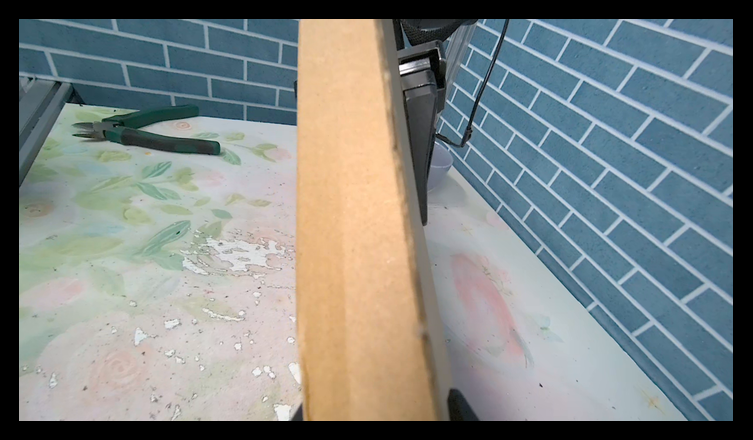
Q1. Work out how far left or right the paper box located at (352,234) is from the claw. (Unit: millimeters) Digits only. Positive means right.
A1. -6

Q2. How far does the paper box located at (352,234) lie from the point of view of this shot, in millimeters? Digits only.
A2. 83

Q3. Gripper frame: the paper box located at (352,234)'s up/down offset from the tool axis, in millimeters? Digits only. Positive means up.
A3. +50

